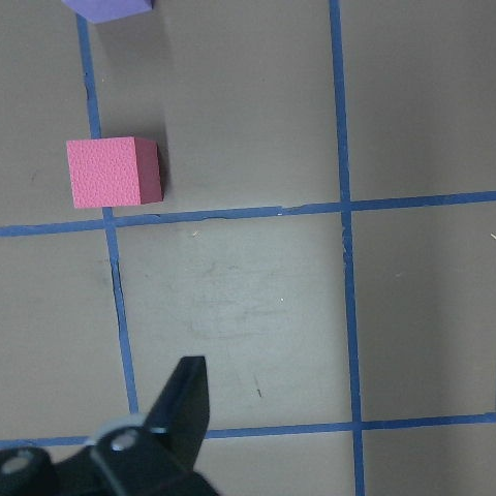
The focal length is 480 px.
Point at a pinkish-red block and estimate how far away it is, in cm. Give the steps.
Position in the image: (115, 171)
Endpoints: (71, 175), (158, 169)
Apparent span = √((158 - 71)² + (175 - 169)²) = 87 px
True span ≈ 7.6 cm
Depth = focal length × true span / apparent span = 480 × 7.6 / 87 = 41.9 cm
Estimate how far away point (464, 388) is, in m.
0.51
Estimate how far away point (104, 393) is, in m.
0.52
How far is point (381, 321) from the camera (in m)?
0.50
